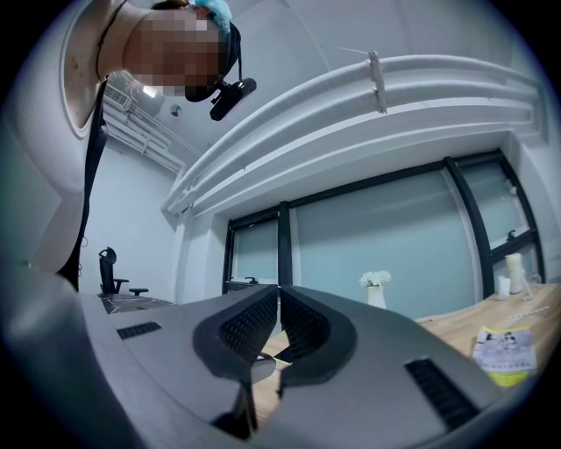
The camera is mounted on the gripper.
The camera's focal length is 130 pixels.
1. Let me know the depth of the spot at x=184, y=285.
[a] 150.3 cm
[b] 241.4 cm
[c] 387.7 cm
a
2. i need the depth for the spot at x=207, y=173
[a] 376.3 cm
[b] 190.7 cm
b
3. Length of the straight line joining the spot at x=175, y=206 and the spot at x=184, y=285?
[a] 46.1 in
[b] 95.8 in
a
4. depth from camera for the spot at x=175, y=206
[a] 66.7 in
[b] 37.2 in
a
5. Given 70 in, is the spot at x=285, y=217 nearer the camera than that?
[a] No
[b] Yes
b
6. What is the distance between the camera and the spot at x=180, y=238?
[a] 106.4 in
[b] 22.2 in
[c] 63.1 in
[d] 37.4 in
c
